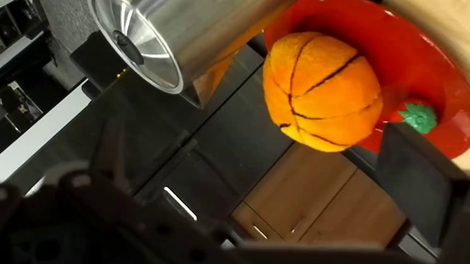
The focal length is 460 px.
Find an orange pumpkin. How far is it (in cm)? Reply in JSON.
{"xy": [321, 90], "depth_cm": 49.3}
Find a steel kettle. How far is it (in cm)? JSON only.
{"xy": [198, 1], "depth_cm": 36.3}
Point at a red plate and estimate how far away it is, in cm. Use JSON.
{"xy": [448, 74], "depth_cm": 45.2}
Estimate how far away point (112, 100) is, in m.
2.54
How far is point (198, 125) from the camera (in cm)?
248.5
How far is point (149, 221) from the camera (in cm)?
9.1
